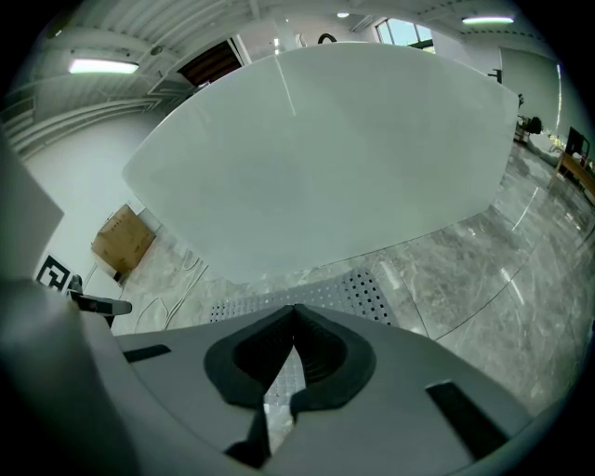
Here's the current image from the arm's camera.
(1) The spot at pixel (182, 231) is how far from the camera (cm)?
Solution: 34.0
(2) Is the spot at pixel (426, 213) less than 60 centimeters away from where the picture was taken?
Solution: yes
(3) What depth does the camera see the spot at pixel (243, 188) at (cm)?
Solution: 27.1
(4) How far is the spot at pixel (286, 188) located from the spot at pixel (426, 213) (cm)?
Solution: 45.1
